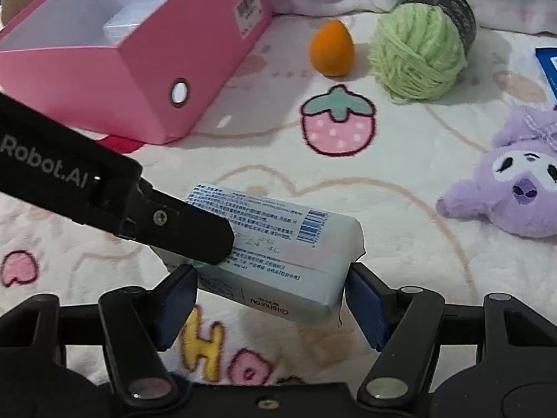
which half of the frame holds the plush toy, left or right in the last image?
Right
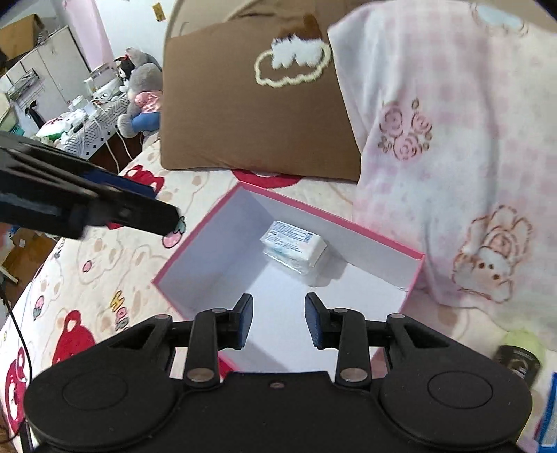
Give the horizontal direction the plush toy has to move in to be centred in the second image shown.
Right
